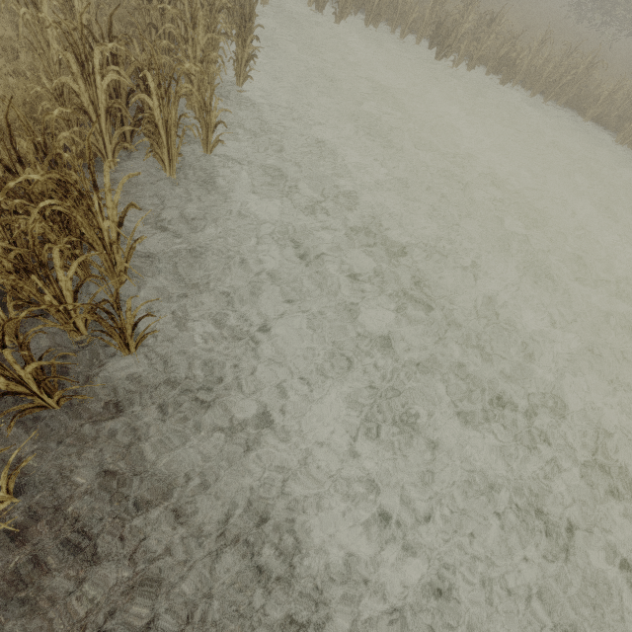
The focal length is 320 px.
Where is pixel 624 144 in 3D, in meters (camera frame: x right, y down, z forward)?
(12.70, -7.05, 13.00)

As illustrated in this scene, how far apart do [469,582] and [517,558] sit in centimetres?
77

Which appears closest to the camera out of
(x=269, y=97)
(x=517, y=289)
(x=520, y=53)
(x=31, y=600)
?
(x=31, y=600)

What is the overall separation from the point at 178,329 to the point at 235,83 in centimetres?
696

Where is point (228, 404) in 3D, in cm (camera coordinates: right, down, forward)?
(-104, 105, 376)

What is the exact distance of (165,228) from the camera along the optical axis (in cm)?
484

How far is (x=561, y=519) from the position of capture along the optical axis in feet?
13.8

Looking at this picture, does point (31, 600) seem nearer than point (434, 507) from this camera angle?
Yes

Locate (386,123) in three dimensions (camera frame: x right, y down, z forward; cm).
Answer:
(205, -557, 916)

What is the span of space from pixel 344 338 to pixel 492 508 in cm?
288

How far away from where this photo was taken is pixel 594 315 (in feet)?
23.2

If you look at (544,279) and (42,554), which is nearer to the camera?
(42,554)

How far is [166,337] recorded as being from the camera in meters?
3.97

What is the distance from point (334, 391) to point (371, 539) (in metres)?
1.67

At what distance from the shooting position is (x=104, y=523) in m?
2.89

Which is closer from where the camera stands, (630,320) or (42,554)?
(42,554)

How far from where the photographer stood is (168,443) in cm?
337

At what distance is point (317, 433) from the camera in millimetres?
3895

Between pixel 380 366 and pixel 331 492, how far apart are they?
6.01 feet

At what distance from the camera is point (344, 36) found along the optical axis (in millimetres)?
11961

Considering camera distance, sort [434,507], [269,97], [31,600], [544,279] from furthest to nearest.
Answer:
[269,97]
[544,279]
[434,507]
[31,600]

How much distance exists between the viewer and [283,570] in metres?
3.09

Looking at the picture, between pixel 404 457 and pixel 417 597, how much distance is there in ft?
4.44
